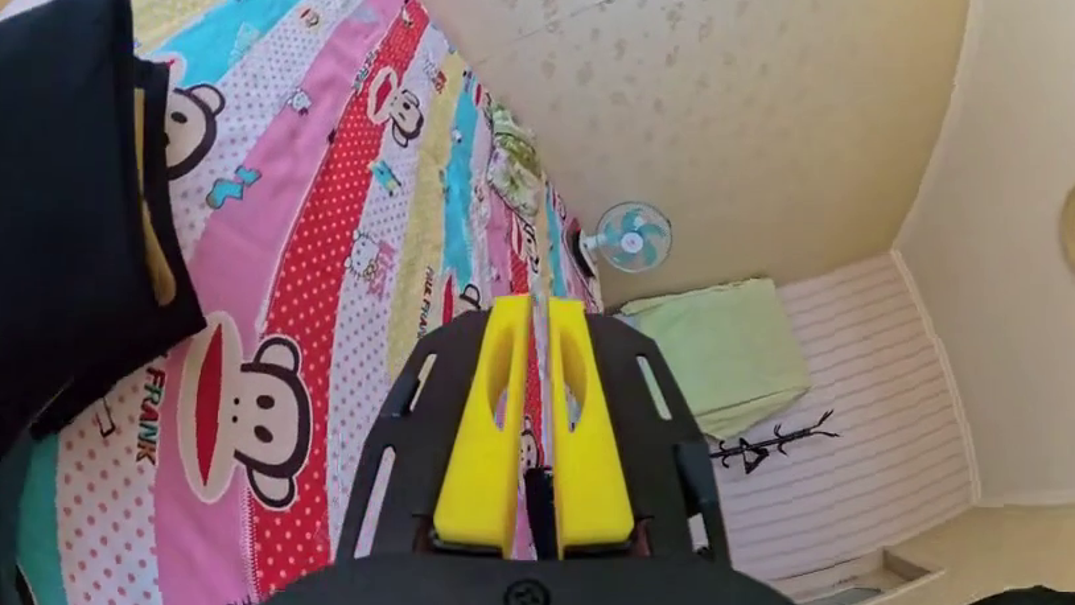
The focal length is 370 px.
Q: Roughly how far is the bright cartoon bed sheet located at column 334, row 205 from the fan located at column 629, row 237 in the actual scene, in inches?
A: 49.3
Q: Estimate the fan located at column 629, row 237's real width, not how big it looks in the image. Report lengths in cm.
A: 32.8
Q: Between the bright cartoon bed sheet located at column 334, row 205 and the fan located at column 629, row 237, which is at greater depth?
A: fan
